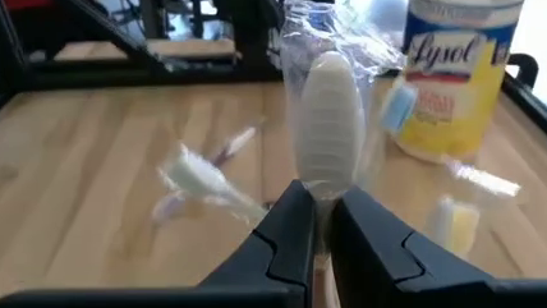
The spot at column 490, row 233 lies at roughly 37.7 centimeters from the camera.
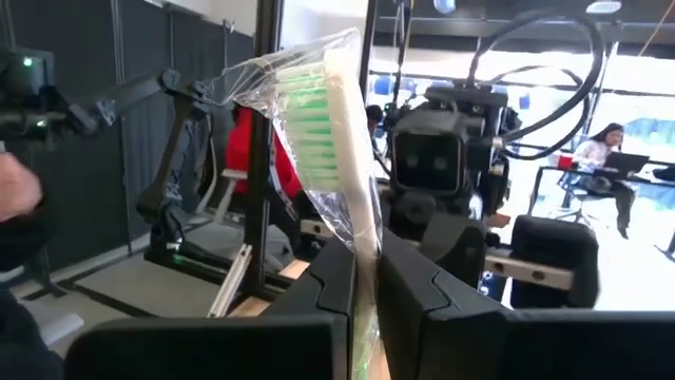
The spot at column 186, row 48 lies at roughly 271.9 centimeters from the camera.
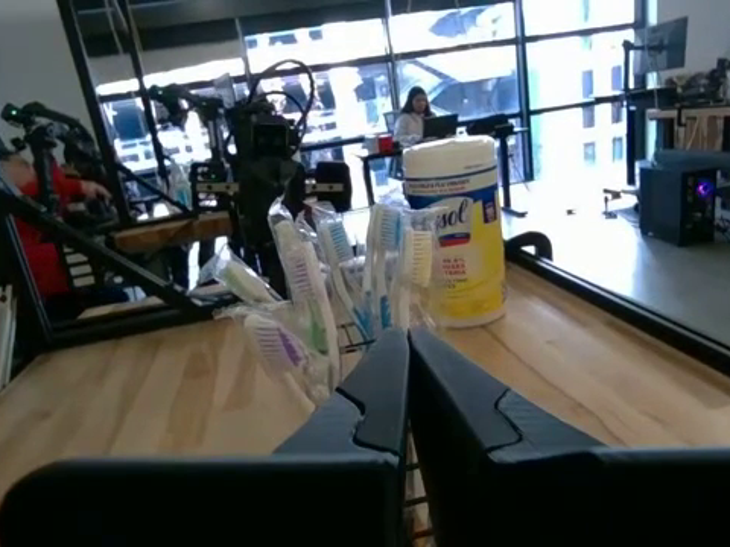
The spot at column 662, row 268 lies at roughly 275.2 centimeters from the camera.
